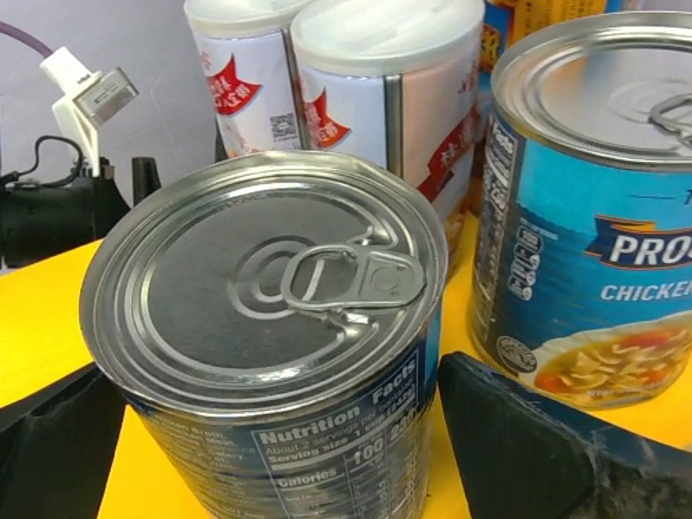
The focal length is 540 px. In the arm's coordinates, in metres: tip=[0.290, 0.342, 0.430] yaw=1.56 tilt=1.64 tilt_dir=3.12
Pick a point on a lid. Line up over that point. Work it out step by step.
Lid: at (262, 285)
Going straight down, the gripper lands at: (284, 363)
Error right in the picture ≈ 0.003 m
Error up in the picture ≈ -0.009 m (as if seen from straight overhead; perspective puts the point's pixel above the landing spot)
Picture right, in the arm's axes = (cos(yaw), sin(yaw)) = (cos(1.56), sin(1.56)) = (0.011, 1.000)
Picture up, in the arm's axes = (-sin(yaw), cos(yaw)) = (-1.000, 0.011)
Move = error right · picture right + error up · picture up = 0.003 · (0.011, 1.000) + (-0.009) · (-1.000, 0.011) = (0.009, 0.003) m
Goal = tip + move = (0.290, 0.342) + (0.009, 0.003) = (0.299, 0.345) m
Length of the move = √(0.009² + 0.003²) = 0.009 m
Lined up to begin with (within 0.02 m)? 0.009 < 0.02, so yes
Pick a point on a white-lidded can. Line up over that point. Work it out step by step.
White-lidded can: at (385, 47)
Going straight down, the gripper lands at: (284, 363)
Error right in the picture ≈ 0.040 m
Error up in the picture ≈ 0.085 m
Picture right, in the arm's axes = (cos(yaw), sin(yaw)) = (cos(1.56), sin(1.56)) = (0.011, 1.000)
Picture up, in the arm's axes = (-sin(yaw), cos(yaw)) = (-1.000, 0.011)
Move = error right · picture right + error up · picture up = 0.040 · (0.011, 1.000) + 0.085 · (-1.000, 0.011) = (-0.085, 0.041) m
Goal = tip + move = (0.290, 0.342) + (-0.085, 0.041) = (0.205, 0.383) m
Length of the move = √((-0.085)² + 0.041²) = 0.094 m
Lined up to begin with (within 0.02 m)? 0.094 ≥ 0.02, so no
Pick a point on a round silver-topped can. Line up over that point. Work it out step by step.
Round silver-topped can: at (601, 267)
Going straight down, the gripper lands at: (284, 363)
Error right in the picture ≈ 0.092 m
Error up in the picture ≈ 0.022 m
Picture right, in the arm's axes = (cos(yaw), sin(yaw)) = (cos(1.56), sin(1.56)) = (0.011, 1.000)
Picture up, in the arm's axes = (-sin(yaw), cos(yaw)) = (-1.000, 0.011)
Move = error right · picture right + error up · picture up = 0.092 · (0.011, 1.000) + 0.022 · (-1.000, 0.011) = (-0.021, 0.092) m
Goal = tip + move = (0.290, 0.342) + (-0.021, 0.092) = (0.269, 0.434) m
Length of the move = √((-0.021)² + 0.092²) = 0.094 m
Lined up to begin with (within 0.02 m)? 0.094 ≥ 0.02, so no
